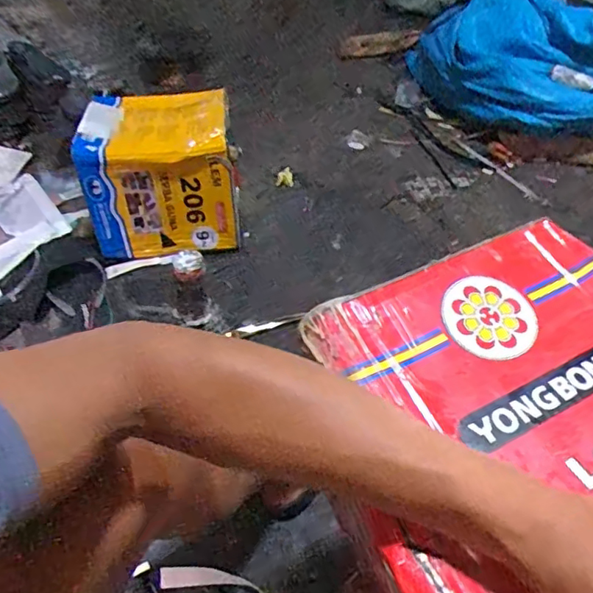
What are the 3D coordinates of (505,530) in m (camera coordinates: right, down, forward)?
(0.098, 0.109, 0.261)

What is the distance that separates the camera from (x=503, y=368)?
372 mm

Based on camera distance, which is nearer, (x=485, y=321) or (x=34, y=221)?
(x=485, y=321)

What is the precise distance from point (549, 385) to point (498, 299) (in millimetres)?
70

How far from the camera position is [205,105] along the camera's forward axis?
1.000 meters

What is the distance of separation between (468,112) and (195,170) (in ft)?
2.246

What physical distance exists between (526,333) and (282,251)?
0.707 metres

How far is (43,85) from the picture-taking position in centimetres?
119.0

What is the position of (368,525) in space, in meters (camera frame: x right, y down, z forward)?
(0.088, 0.281, 0.684)

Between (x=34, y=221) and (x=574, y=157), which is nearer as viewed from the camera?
(x=34, y=221)

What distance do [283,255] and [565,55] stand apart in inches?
27.18

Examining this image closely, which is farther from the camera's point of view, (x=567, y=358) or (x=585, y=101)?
(x=585, y=101)

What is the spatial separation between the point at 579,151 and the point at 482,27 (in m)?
0.345

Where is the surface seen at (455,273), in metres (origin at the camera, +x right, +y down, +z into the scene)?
(0.117, -0.017, 0.408)

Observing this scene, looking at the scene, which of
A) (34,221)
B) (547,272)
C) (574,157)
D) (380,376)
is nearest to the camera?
(380,376)

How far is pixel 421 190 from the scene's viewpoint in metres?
1.194

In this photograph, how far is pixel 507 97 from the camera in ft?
3.889

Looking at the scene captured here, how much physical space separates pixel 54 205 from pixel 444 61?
0.948 meters

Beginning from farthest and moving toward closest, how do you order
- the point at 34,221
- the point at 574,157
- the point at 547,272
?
the point at 574,157, the point at 34,221, the point at 547,272

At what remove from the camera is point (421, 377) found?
36.6 cm

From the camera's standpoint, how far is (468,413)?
35.2 centimetres

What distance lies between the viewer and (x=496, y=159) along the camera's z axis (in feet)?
4.101

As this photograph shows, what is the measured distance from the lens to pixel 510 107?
119.4 cm
